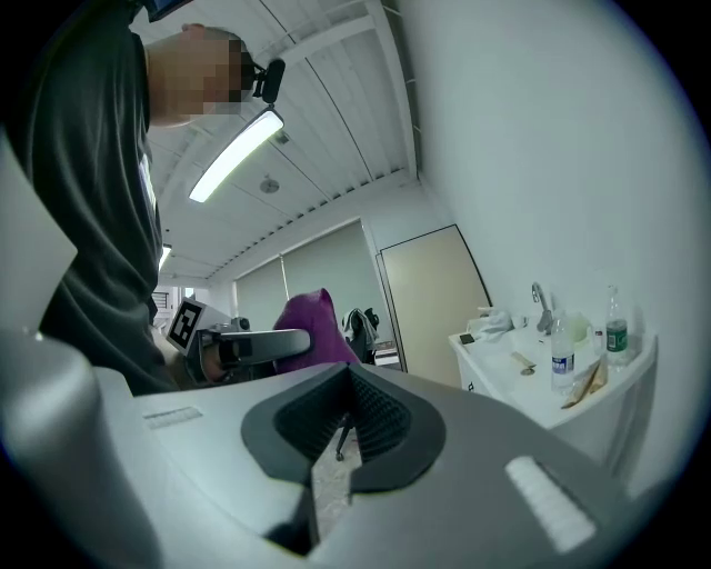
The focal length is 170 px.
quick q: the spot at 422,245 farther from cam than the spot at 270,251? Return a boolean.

false

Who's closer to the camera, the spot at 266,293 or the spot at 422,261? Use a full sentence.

Comparing the spot at 266,293 with the spot at 422,261, the nearer to the camera is the spot at 422,261.

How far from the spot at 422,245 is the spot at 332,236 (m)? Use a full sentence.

The spot at 332,236 and the spot at 422,245 are 1.60 m apart.

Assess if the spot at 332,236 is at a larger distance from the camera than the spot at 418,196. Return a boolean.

true

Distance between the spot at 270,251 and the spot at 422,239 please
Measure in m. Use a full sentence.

The distance separating the spot at 270,251 and the spot at 422,239 is roughly 2.80 m.

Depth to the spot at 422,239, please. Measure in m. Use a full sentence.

From where the picture was taken, the spot at 422,239 is about 1.78 m away.

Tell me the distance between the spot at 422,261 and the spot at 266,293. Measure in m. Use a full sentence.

Between the spot at 422,261 and the spot at 266,293, the distance is 3.06 m.

